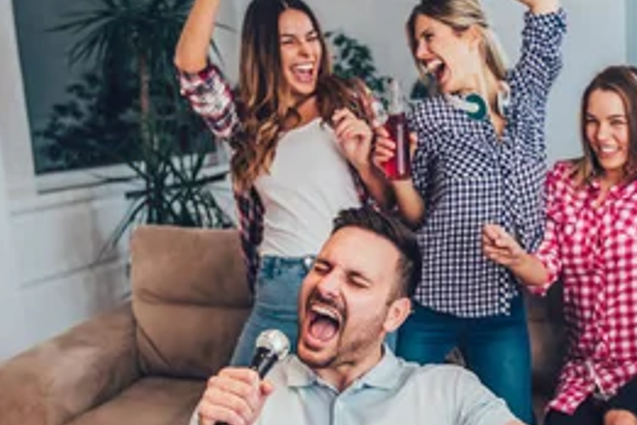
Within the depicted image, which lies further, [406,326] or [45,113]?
[45,113]

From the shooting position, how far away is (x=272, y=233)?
2368 mm

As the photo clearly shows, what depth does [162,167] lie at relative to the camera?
414 cm

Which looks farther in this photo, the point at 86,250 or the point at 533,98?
the point at 86,250

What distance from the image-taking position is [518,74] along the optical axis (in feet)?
7.42

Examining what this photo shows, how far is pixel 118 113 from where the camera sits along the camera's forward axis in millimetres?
4585

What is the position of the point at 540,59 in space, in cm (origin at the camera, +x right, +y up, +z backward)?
(50, 35, -225)

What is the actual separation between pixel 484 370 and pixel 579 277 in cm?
33

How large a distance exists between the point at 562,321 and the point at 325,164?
0.81m

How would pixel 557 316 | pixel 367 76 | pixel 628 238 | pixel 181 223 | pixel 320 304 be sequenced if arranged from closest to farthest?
1. pixel 320 304
2. pixel 628 238
3. pixel 557 316
4. pixel 181 223
5. pixel 367 76

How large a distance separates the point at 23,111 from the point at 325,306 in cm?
285

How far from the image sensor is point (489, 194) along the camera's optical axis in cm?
217

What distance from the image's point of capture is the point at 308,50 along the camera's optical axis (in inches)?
94.2

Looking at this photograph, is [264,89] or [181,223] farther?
[181,223]

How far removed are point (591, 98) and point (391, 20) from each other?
14.0ft

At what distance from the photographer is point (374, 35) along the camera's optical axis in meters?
6.48

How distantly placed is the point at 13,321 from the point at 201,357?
0.90 metres

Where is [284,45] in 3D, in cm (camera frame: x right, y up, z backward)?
(-7, 38, -238)

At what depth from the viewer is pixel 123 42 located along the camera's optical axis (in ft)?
13.3

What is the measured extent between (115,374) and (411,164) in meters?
1.14

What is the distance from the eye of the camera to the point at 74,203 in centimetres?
420

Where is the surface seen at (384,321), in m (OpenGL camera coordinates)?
(0.10, -0.16, -1.47)

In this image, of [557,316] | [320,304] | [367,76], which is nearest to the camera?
[320,304]
